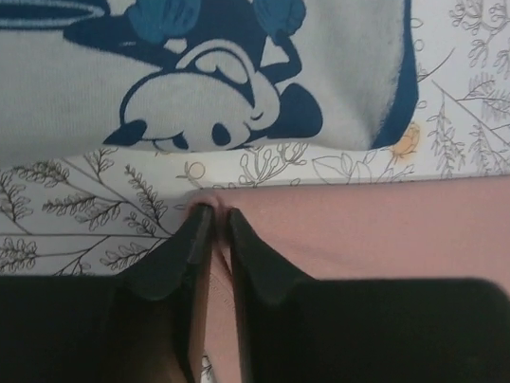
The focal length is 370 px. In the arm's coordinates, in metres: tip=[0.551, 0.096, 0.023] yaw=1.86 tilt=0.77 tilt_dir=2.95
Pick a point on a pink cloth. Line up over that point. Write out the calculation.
Pink cloth: pixel (454, 227)
Spot straight below the gripper: (212, 210)
Gap right in the picture: about 0.157 m
Gap up in the picture: about -0.031 m
Picture right, in the arm's axes = (cos(yaw), sin(yaw)) = (cos(1.86), sin(1.86)) = (-0.285, 0.958)
Picture up, in the arm's axes = (-sin(yaw), cos(yaw)) = (-0.958, -0.285)
Move = gap right * picture right + gap up * picture up = 0.157 * (-0.285, 0.958) + (-0.031) * (-0.958, -0.285) = (-0.015, 0.159) m
Target = tip + move = (0.551, 0.096) + (-0.015, 0.159) = (0.536, 0.255) m
Distance to move = sqrt((-0.015)^2 + 0.159^2) = 0.160 m
Lined up to begin with (within 0.02 m)? 0.160 >= 0.02, so no
